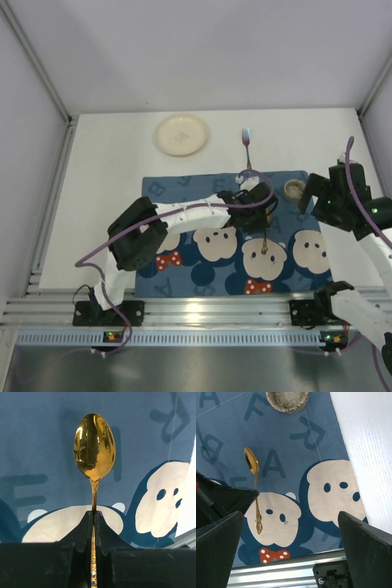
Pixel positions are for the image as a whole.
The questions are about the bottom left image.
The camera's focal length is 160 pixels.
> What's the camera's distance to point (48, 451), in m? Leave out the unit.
0.140
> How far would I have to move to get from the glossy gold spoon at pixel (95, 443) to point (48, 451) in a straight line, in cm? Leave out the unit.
4.6
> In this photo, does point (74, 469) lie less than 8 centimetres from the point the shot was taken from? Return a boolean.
false
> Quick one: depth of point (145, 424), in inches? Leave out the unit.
6.9
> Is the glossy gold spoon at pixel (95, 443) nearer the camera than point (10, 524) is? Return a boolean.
true
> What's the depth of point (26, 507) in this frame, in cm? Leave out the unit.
15.3
